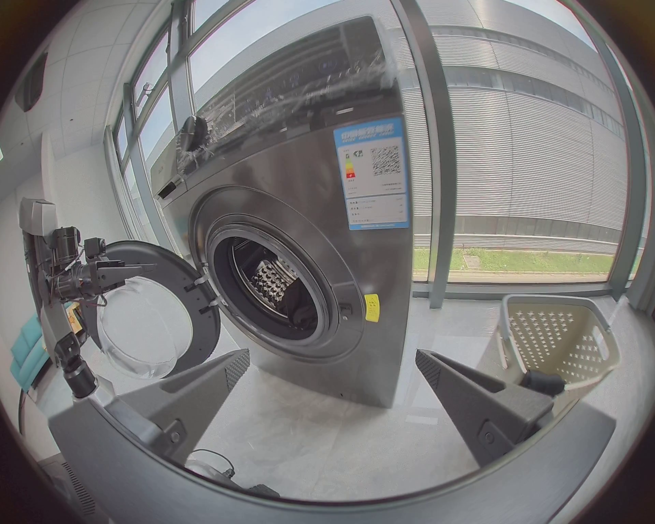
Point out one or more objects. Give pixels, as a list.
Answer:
- basket [556,333]
- garment [542,382]

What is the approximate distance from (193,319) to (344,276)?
456mm

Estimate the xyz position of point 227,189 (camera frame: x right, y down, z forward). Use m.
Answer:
(-0.159, -0.116, 0.247)

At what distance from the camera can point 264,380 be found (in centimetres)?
64.0

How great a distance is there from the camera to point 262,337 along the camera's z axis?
1.583 feet

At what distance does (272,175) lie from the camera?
0.206m

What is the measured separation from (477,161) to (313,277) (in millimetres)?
783

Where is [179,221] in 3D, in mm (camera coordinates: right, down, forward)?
(-363, -101, 352)

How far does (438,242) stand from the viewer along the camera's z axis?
66.3 cm

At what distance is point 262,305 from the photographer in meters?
0.514

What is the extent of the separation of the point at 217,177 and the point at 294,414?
72.5 centimetres

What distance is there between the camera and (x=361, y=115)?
13.7cm

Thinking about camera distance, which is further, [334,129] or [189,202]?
[189,202]

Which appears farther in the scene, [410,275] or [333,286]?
[333,286]

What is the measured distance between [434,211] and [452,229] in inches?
4.20

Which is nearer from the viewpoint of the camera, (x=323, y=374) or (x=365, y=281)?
(x=365, y=281)

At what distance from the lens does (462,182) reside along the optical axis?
23.06 inches

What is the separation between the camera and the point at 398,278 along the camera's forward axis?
21.6 cm
